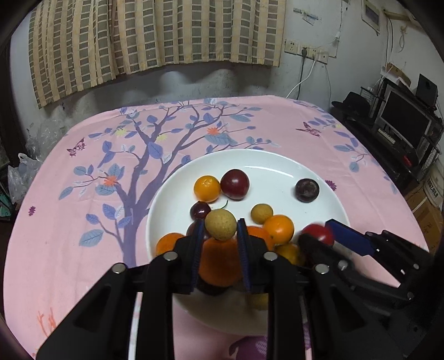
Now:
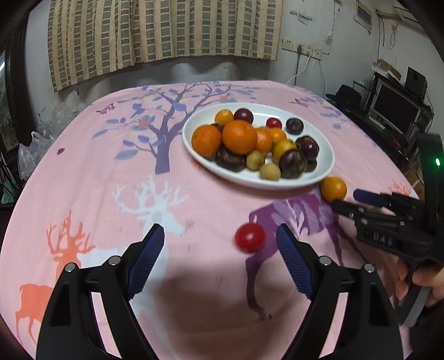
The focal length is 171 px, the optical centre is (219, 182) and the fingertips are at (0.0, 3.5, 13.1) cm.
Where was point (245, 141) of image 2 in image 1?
[224, 279]
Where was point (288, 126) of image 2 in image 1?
[299, 191]
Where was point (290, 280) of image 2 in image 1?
out of view
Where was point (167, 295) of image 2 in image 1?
out of view
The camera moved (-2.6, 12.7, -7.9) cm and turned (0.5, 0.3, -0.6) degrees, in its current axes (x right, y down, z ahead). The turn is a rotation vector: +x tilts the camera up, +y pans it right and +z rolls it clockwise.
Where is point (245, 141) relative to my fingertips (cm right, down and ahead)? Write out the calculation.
Same point in image 1: (224, 279)
Lens distortion: large, but it mostly cancels out here
Without the rotation = (224, 279) rotated by (-0.5, -0.3, 0.6) degrees = (222, 281)
Shift in y = 281 - 141 = 140 px
Pixels from centre = 281 - 182 = 99 px
Depth = (focal length × move down - pixels from centre × move ahead) / shift = (171 × 12.7 - 99 × (-7.9)) / 140 = (2171.7 - (-782.1)) / 140 = 2953.8 / 140 = 21.1 cm
Right of the camera = (x - centre x) × depth / focal length = (245 - 219) × 21.1 / 171 = 3.2 cm
Down from the camera = (y - centre y) × depth / focal length = (141 - 182) × 21.1 / 171 = -5.1 cm
Offset = (right, down, depth) - fingertips = (3.2, -5.1, 21.1) - (0.0, 3.5, 13.1) = (3.2, -8.6, 8.0) cm
Would the fingertips close on that exact spot? no
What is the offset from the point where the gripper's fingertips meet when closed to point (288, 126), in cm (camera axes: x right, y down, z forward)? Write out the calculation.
Same point in image 1: (299, 191)
Lens distortion: too large to triangulate
Depth by eye ≈ 30.9 cm
Right of the camera ≈ 13.7 cm
Down from the camera ≈ -11.1 cm
Offset = (right, down, depth) - fingertips = (13.7, -11.1, 30.9) - (0.0, 3.5, 13.1) = (13.7, -14.6, 17.8) cm
Would the fingertips close on that exact spot? no
